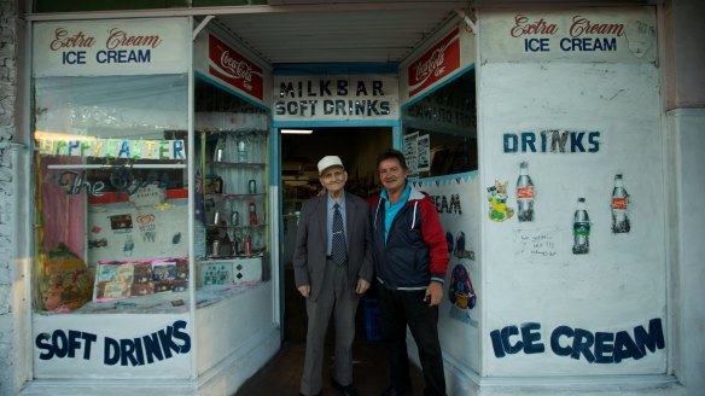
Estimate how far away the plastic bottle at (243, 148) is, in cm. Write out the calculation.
Edges: (242, 138), (244, 162)
Actual size ≈ 26.4 cm
Size in pixels = √((244 - 242)² + (162 - 138)²) = 24 px
Focal length ≈ 460 px
Distance from the camera = focal length · actual size / size in pixels = 460 · 26.4 / 24 = 506.0 cm
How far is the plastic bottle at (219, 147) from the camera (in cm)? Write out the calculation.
Edges: (221, 137), (217, 161)
Actual size ≈ 25.6 cm
Size in pixels = √((221 - 217)² + (161 - 137)²) = 24 px
Distance from the camera = focal length · actual size / size in pixels = 460 · 25.6 / 24 = 490.7 cm
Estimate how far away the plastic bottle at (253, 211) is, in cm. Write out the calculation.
Edges: (252, 200), (254, 225)
Actual size ≈ 28.1 cm
Size in pixels = √((254 - 252)² + (225 - 200)²) = 25 px
Distance from the camera = focal length · actual size / size in pixels = 460 · 28.1 / 25 = 517.0 cm
